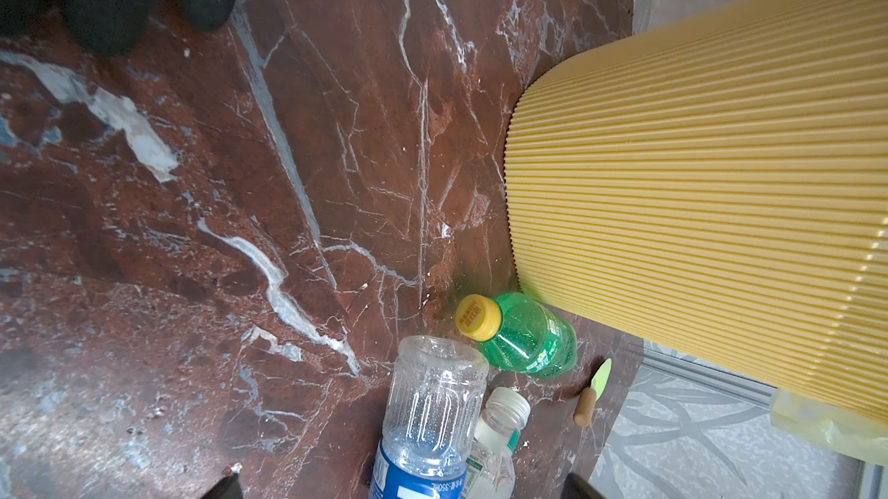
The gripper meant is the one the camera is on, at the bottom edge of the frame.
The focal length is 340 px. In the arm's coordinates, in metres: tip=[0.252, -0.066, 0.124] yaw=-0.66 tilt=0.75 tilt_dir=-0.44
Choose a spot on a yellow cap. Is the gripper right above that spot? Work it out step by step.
Yellow cap: pixel (478, 317)
Where the gripper would land: (243, 350)
Gap right in the picture: about 0.147 m
Gap up in the picture: about -0.009 m, after correcting for the viewing angle (in raw pixels, the point is above the landing spot)
Picture right, in the arm's axes = (cos(yaw), sin(yaw)) = (cos(-0.66), sin(-0.66)) = (0.790, -0.613)
Picture up, in the arm's axes = (-sin(yaw), cos(yaw)) = (0.613, 0.790)
Move = gap right * picture right + gap up * picture up = 0.147 * (0.790, -0.613) + (-0.009) * (0.613, 0.790) = (0.111, -0.097) m
Goal = tip + move = (0.252, -0.066) + (0.111, -0.097) = (0.363, -0.163) m
Length of the move = sqrt(0.111^2 + (-0.097)^2) = 0.147 m
Lined up (within 0.02 m)? 0.147 >= 0.02, so no
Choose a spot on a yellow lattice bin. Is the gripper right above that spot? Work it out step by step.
Yellow lattice bin: pixel (697, 146)
Where the gripper would land: (243, 350)
Gap right in the picture: about 0.209 m
Gap up in the picture: about 0.095 m
Picture right, in the arm's axes = (cos(yaw), sin(yaw)) = (cos(-0.66), sin(-0.66)) = (0.790, -0.613)
Picture up, in the arm's axes = (-sin(yaw), cos(yaw)) = (0.613, 0.790)
Move = gap right * picture right + gap up * picture up = 0.209 * (0.790, -0.613) + 0.095 * (0.613, 0.790) = (0.223, -0.053) m
Goal = tip + move = (0.252, -0.066) + (0.223, -0.053) = (0.475, -0.119) m
Length of the move = sqrt(0.223^2 + (-0.053)^2) = 0.229 m
Lined up (within 0.02 m)? 0.229 >= 0.02, so no
